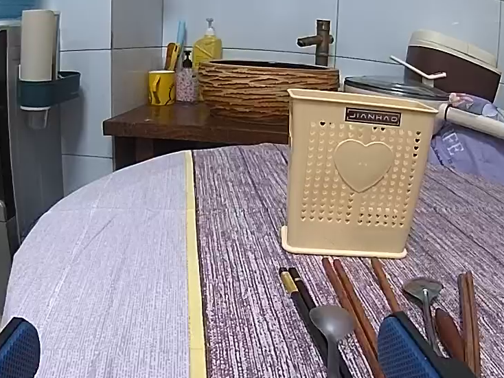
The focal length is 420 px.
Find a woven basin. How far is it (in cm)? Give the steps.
Pixel: (242, 89)
Edge pixels: (266, 121), (269, 62)
Span in pixels = sqrt((269 - 266)^2 + (121 - 62)^2) = 59 px
Actual span ≈ 14.4 cm
Depth = focal length * actual span / span in pixels = 420 * 14.4 / 59 = 102.5 cm
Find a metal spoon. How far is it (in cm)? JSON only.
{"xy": [334, 322], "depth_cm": 28.8}
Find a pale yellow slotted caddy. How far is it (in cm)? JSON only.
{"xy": [356, 148], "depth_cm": 36.7}
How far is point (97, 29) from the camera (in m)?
1.027
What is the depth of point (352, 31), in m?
1.256
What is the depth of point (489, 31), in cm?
113.5
